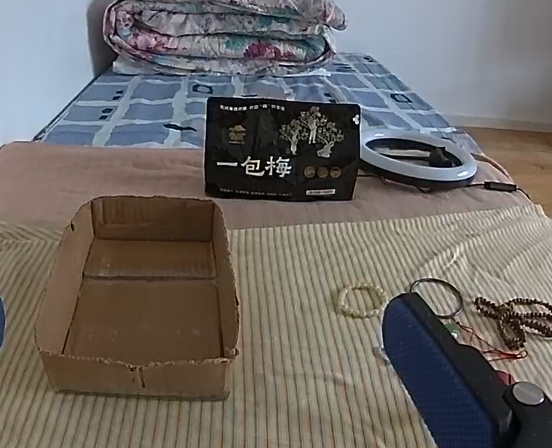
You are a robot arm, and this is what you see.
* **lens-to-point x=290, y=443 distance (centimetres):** 36.1
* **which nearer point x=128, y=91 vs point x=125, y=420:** point x=125, y=420
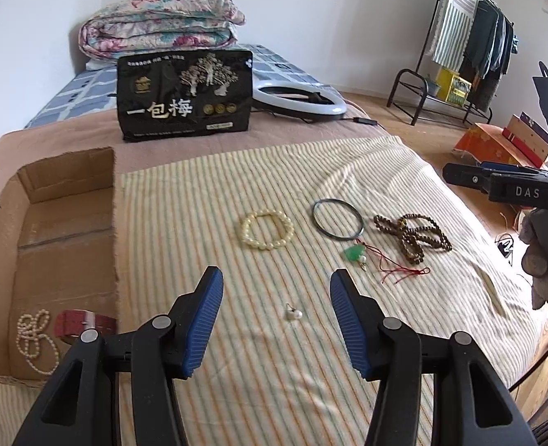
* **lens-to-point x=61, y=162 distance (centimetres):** 23.1
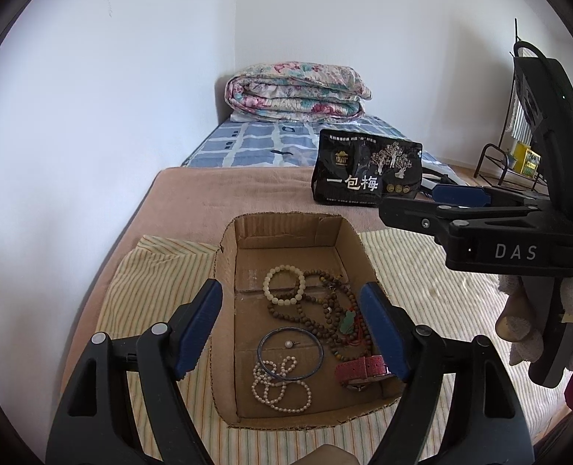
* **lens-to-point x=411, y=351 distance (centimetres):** 6.4
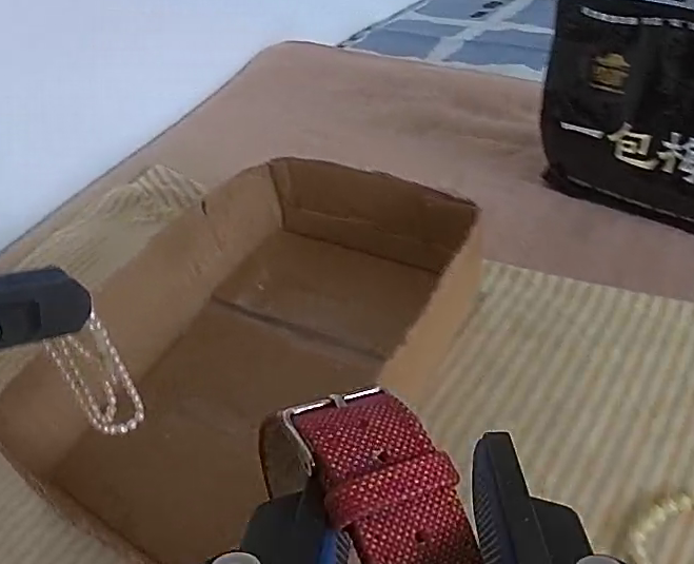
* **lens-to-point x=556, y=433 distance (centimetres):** 30.7
